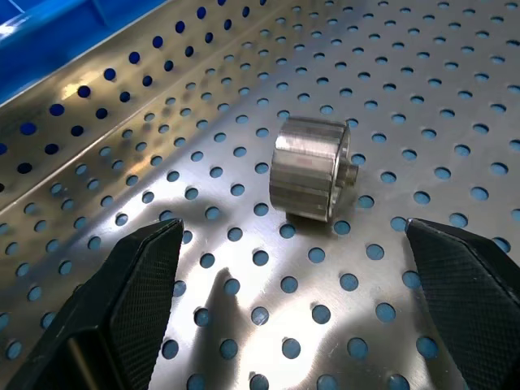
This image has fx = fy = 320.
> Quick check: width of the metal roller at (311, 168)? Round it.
0.03 metres
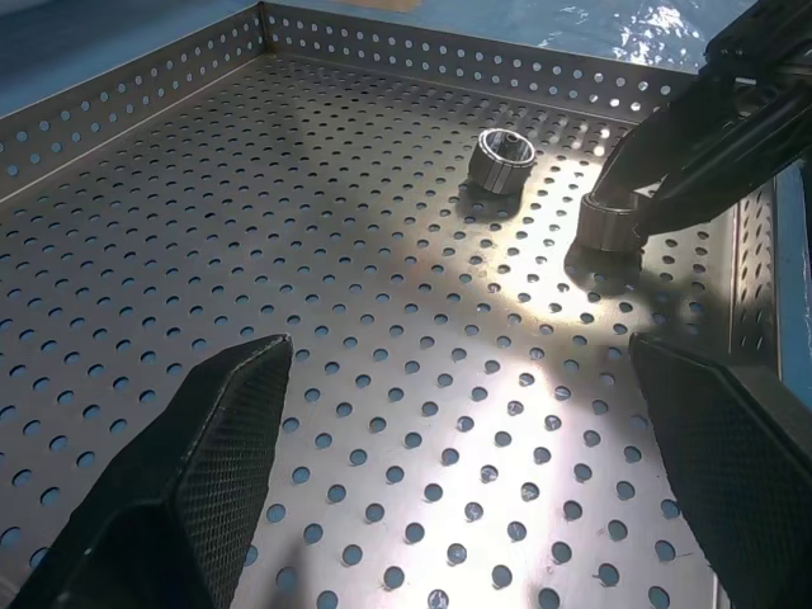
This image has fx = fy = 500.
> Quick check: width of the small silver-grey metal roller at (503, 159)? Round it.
0.03 metres
